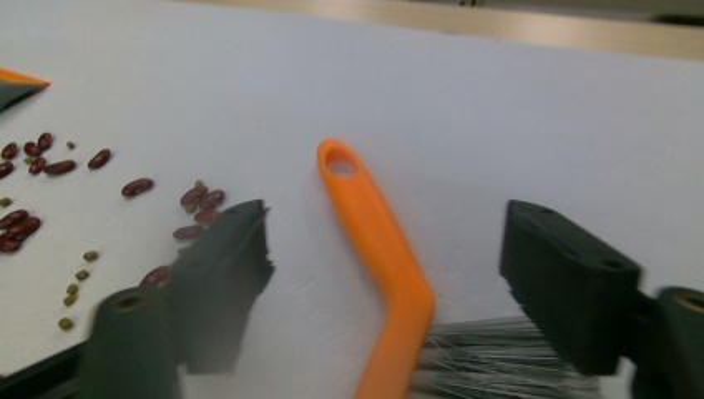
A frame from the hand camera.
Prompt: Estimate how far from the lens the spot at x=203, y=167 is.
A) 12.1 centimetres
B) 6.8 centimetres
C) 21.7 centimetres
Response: C

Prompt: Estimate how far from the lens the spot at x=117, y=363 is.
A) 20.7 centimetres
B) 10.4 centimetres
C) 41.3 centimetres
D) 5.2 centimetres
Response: D

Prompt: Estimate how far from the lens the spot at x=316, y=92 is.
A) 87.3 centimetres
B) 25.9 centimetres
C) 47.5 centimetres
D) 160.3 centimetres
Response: B

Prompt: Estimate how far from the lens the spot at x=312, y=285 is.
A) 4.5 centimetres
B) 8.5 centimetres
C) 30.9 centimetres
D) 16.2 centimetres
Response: D

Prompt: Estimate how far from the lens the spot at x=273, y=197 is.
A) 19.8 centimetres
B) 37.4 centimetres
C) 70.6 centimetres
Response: A

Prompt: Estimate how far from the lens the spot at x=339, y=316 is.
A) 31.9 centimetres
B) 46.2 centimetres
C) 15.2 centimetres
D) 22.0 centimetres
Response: C

